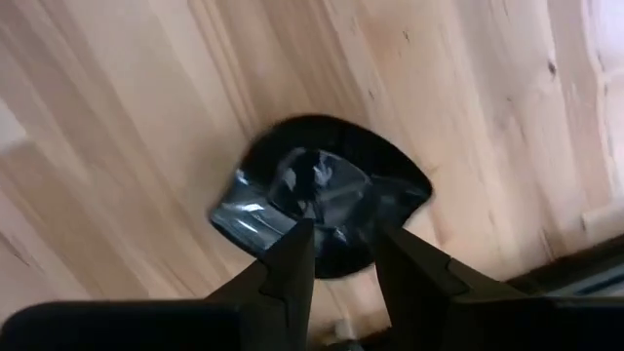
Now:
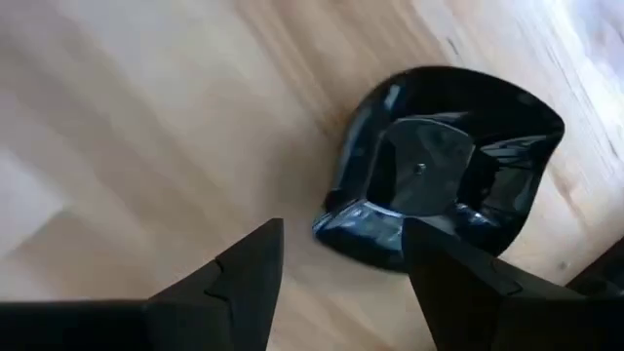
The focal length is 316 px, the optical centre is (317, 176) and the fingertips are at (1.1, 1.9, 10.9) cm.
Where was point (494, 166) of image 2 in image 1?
[376, 205]
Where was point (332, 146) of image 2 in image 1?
[248, 148]
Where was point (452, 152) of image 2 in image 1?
[349, 185]
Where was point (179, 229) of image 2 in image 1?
[117, 183]
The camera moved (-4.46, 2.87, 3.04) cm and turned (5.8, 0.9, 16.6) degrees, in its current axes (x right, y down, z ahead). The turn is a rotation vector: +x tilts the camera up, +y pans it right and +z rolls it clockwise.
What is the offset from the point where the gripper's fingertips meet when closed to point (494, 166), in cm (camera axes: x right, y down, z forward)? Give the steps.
Same point in image 1: (376, 205)
Lens distortion: small
Without the rotation = (376, 205) rotated by (-5.8, -0.9, -16.6) degrees = (382, 219)
Shift in x = 382 − 494 = -112 px
Pixels from centre = 382 − 317 = 65 px
Depth = (focal length × move right − pixels from centre × move ahead) ÷ shift = (316 × (-4.46) − 65 × 3.04) ÷ (-112) = (-1409.36 − 197.6) ÷ (-112) = -1606.96 ÷ (-112) = 14.3 cm
Right of the camera = (x − centre x) × depth ÷ focal length = (494 − 317) × 14.3 ÷ 316 = 8.0 cm
Down from the camera = (y − centre y) × depth ÷ focal length = (166 − 176) × 14.3 ÷ 316 = -0.5 cm
From the fingertips = (right, down, depth) − fingertips = (8.0, -0.5, 14.3) − (1.1, 1.9, 10.9) = (6.9, -2.4, 3.4) cm
If I closed now, would that point be between the fingertips? no
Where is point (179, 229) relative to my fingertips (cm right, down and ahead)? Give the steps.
Same point in image 1: (117, 183)
Lens distortion: small
Without the rotation = (117, 183) rotated by (-5.8, -0.9, -16.6) degrees = (122, 274)
Shift in x = 122 − 179 = -57 px
Pixels from centre = 122 − 317 = -195 px
Depth = (focal length × move right − pixels from centre × move ahead) ÷ shift = (316 × (-4.46) − (-195) × 3.04) ÷ (-57) = (-1409.36 − (-592.8)) ÷ (-57) = -816.56 ÷ (-57) = 14.3 cm
Right of the camera = (x − centre x) × depth ÷ focal length = (179 − 317) × 14.3 ÷ 316 = -6.2 cm
Down from the camera = (y − centre y) × depth ÷ focal length = (229 − 176) × 14.3 ÷ 316 = 2.4 cm
From the fingertips = (right, down, depth) − fingertips = (-6.2, 2.4, 14.3) − (1.1, 1.9, 10.9) = (-7.3, 0.5, 3.4) cm
If I closed now, would that point be between the fingertips? no
